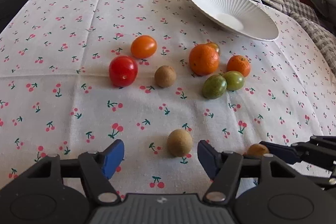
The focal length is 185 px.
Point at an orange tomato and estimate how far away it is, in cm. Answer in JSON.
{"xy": [143, 47], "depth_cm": 24.0}
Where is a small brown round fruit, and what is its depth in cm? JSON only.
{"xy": [180, 143], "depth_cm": 17.6}
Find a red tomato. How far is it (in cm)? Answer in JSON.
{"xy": [123, 71], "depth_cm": 20.2}
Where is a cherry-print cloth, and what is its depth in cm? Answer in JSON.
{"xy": [65, 82], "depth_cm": 20.8}
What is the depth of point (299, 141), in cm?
22.0
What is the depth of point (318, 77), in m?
0.335
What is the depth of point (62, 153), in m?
0.163
